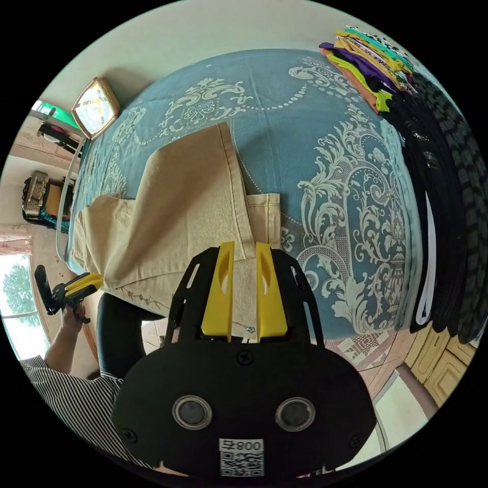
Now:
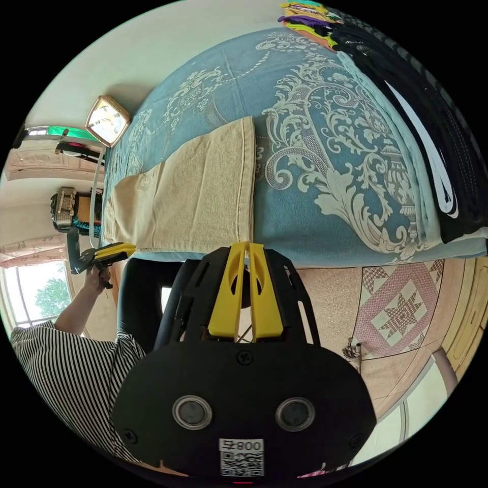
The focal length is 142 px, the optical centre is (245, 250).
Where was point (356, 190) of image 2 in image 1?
[363, 298]
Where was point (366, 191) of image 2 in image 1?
[370, 298]
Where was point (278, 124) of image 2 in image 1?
[314, 210]
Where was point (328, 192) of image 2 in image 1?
[343, 300]
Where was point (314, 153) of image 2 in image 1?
[342, 259]
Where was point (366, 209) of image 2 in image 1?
[365, 312]
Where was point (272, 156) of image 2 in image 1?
[302, 251]
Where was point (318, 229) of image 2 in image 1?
[328, 326]
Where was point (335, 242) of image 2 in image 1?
[336, 334]
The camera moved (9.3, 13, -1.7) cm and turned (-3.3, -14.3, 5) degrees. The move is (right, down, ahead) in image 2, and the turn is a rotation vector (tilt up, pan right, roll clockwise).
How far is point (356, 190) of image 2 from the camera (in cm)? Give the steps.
In image 1: (363, 298)
Lens distortion: too large to triangulate
Depth ≈ 14.6 cm
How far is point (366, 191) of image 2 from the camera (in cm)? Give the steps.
In image 1: (370, 298)
Lens distortion: too large to triangulate
Depth ≈ 14.0 cm
